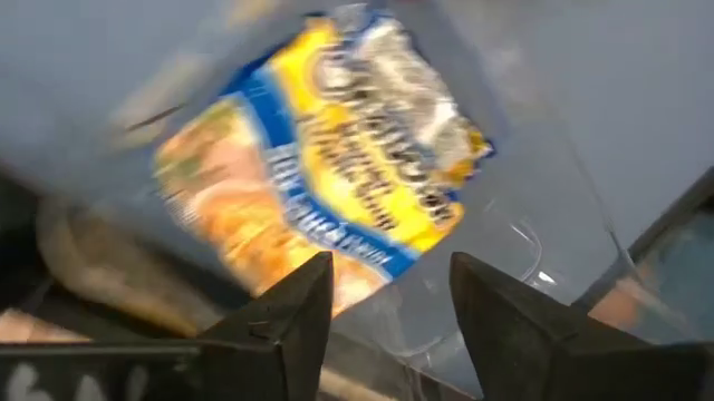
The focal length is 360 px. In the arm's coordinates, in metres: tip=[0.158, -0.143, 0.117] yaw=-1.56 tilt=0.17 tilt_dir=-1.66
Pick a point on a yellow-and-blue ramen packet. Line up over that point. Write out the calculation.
Yellow-and-blue ramen packet: pixel (324, 177)
Going straight down, the gripper lands at: (361, 202)
Error right in the image ≈ -0.016 m
Error up in the image ≈ 0.011 m
Image right, in the arm's axes = (cos(yaw), sin(yaw)) = (cos(-1.56), sin(-1.56)) = (0.011, -1.000)
Image up, in the arm's axes = (-sin(yaw), cos(yaw)) = (1.000, 0.011)
Move = error right * image right + error up * image up = -0.016 * (0.011, -1.000) + 0.011 * (1.000, 0.011) = (0.011, 0.016) m
Target = tip + move = (0.158, -0.143) + (0.011, 0.016) = (0.169, -0.127) m
Length of the move = sqrt(0.011^2 + 0.016^2) = 0.019 m
Already lined up (within 0.02 m)? 0.019 < 0.02, so yes
